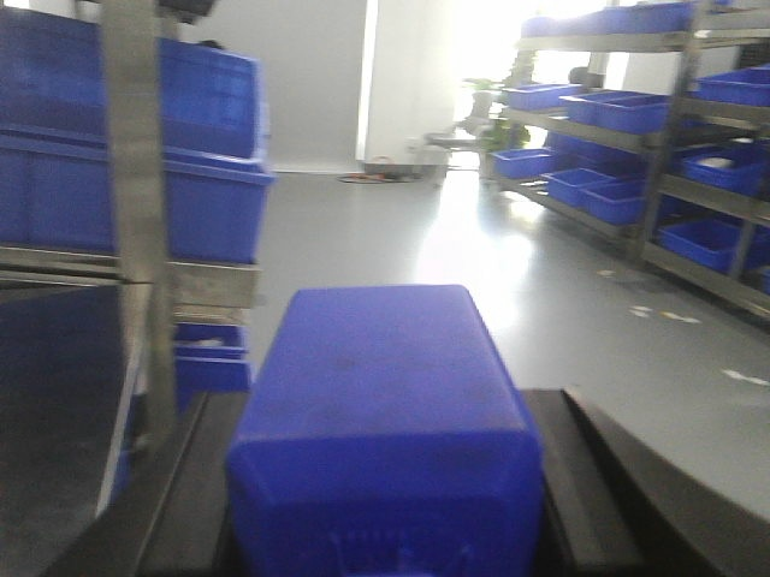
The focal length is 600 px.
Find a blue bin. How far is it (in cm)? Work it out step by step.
Pixel: (383, 457)
Endpoints: (236, 430), (535, 430)
Apparent size = 535 - 236 = 299 px
Physical size ≈ 3.7 cm
Distance from the camera = focal length × physical size / apparent size = 600 × 3.7 / 299 = 7.4 cm
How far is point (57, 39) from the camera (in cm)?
97.8
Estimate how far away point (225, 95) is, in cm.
108.0
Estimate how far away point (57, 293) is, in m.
0.787
